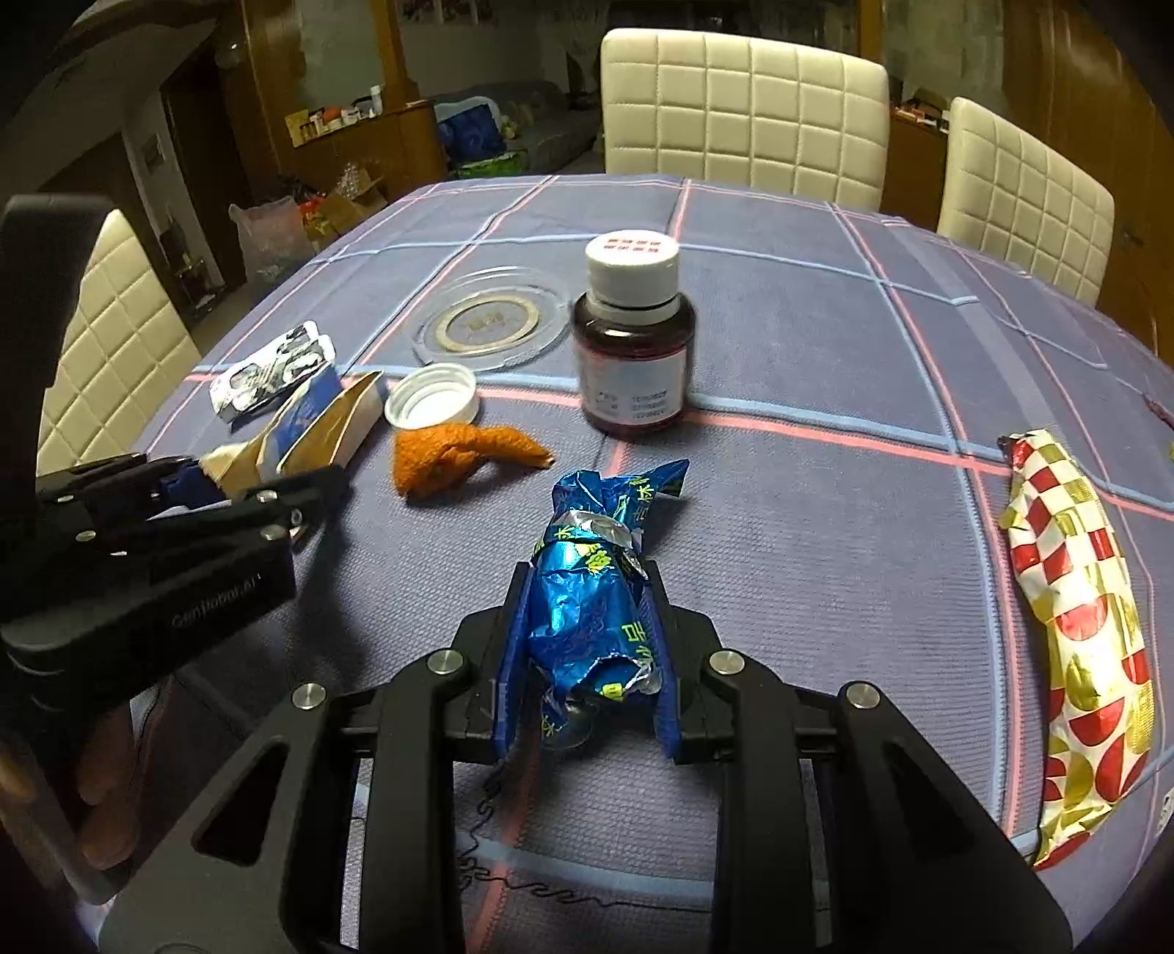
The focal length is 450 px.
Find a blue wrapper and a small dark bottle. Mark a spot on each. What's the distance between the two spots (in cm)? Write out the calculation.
Blue wrapper: at (588, 643), depth ≈ 8.2 cm
Small dark bottle: at (633, 326), depth ≈ 13.8 cm
Gap across the image ≈ 8.0 cm
Depth gap = 13.8 − 8.2 = 5.6 cm
Straight-line distance = √(gap across the image² + depth gap²) = √(8.0² + 5.6²) = 9.8 cm
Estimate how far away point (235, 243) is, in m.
2.267
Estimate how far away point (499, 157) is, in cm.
209.3
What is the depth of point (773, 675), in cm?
7.0
